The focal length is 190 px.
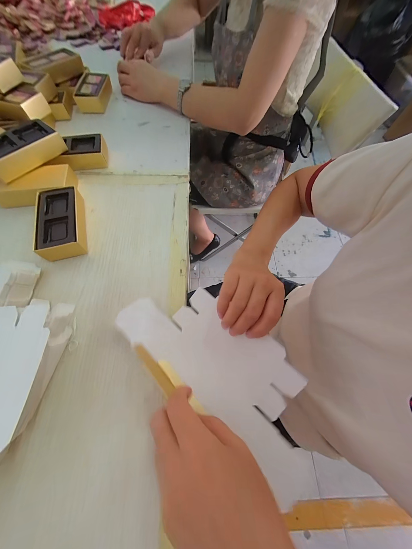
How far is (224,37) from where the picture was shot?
0.459 m

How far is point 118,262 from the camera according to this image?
0.287 metres

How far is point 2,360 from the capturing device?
0.195 m

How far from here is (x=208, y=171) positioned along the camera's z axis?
65.6cm

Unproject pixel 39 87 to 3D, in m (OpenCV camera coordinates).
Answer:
(-0.330, -0.370, 0.376)

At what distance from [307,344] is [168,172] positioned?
0.381m

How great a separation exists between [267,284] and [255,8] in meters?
0.546

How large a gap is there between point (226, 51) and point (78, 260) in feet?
2.002

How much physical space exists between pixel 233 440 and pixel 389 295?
0.193m

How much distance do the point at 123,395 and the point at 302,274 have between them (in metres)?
1.123

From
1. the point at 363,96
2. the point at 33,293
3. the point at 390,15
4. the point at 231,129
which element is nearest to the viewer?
the point at 33,293

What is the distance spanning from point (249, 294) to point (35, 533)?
301 mm

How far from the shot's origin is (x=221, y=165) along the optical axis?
65.2 cm

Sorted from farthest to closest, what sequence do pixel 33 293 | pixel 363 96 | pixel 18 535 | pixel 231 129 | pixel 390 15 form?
1. pixel 390 15
2. pixel 363 96
3. pixel 231 129
4. pixel 33 293
5. pixel 18 535

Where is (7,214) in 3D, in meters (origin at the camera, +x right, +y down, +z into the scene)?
(-0.330, -0.100, 0.316)

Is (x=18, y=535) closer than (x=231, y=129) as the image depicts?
Yes

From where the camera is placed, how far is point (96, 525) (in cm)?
17.7

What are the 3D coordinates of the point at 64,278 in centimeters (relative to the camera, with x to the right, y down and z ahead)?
(-20.3, 0.6, 27.4)

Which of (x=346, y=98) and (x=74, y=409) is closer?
(x=74, y=409)

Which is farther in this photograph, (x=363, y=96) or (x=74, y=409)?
(x=363, y=96)

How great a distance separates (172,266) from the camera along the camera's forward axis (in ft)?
0.956

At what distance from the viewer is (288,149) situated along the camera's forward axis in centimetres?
64.0

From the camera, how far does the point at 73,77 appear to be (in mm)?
463
